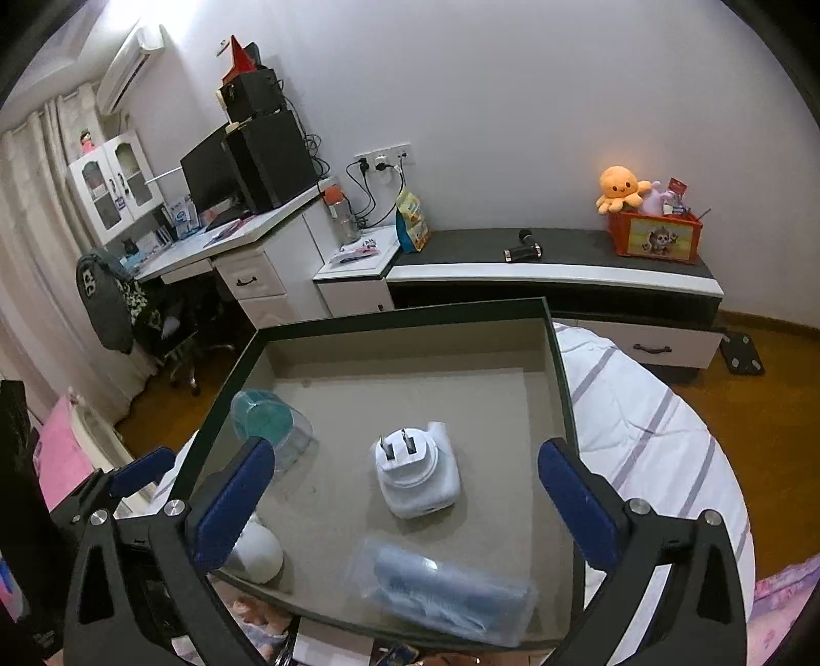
Q1. What gripper opening do I need for the white plug adapter at <415, 474>? Measure in inches.
A1. 2 inches

Q2. Depth estimate for the white plug adapter at <415, 474>, please. Measure in inches.
A2. 6 inches

Q3. How far is it from the dark-rimmed shallow cardboard tray at <556, 369> over to the white plug adapter at <415, 474>? Measure in inches.
A3. 4 inches

